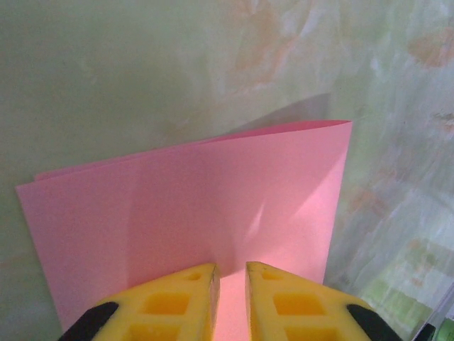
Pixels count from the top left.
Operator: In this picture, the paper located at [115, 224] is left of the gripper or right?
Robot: The paper located at [115, 224]? left.
